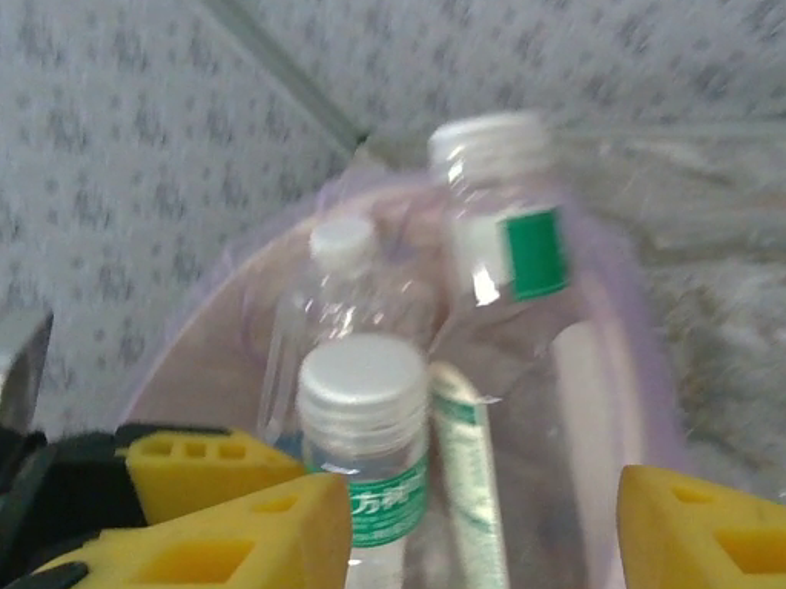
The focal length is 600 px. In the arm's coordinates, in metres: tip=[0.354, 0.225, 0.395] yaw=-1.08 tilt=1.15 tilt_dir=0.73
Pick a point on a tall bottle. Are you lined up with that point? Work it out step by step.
Tall bottle: at (347, 290)
Going straight down, the gripper lands: below the picture
Error right in the picture ≈ -0.109 m
Error up in the picture ≈ 0.129 m
Picture right, in the arm's axes = (cos(yaw), sin(yaw)) = (cos(-1.08), sin(-1.08)) = (0.471, -0.882)
Picture up, in the arm's axes = (-sin(yaw), cos(yaw)) = (0.882, 0.471)
Move = error right × picture right + error up × picture up = -0.109 × (0.471, -0.882) + 0.129 × (0.882, 0.471) = (0.062, 0.157) m
Target = tip + move = (0.354, 0.225) + (0.062, 0.157) = (0.416, 0.382) m
Length of the move = √(0.062² + 0.157²) = 0.169 m
Lined up (within 0.02 m)? 0.169 ≥ 0.02, so no
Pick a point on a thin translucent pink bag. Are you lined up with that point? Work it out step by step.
Thin translucent pink bag: at (201, 378)
Going straight down, the gripper lands: below the picture
Error right in the picture ≈ -0.218 m
Error up in the picture ≈ 0.120 m
Picture right, in the arm's axes = (cos(yaw), sin(yaw)) = (cos(-1.08), sin(-1.08)) = (0.471, -0.882)
Picture up, in the arm's axes = (-sin(yaw), cos(yaw)) = (0.882, 0.471)
Move = error right × picture right + error up × picture up = -0.218 × (0.471, -0.882) + 0.120 × (0.882, 0.471) = (0.003, 0.249) m
Target = tip + move = (0.354, 0.225) + (0.003, 0.249) = (0.357, 0.474) m
Length of the move = √(0.003² + 0.249²) = 0.249 m
Lined up (within 0.02 m)? 0.249 ≥ 0.02, so no
